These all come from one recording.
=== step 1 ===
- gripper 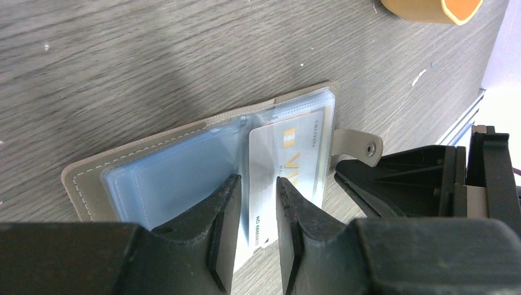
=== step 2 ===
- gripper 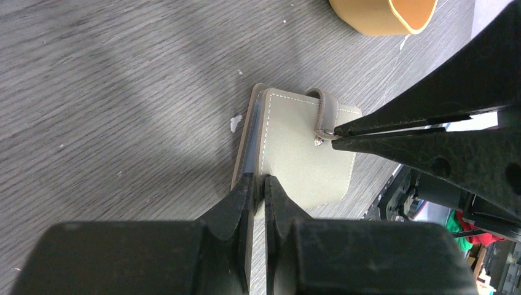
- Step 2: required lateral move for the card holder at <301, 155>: Right.
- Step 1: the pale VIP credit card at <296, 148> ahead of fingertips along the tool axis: 3 cm.
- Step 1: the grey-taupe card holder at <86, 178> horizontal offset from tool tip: Left: 6 cm.
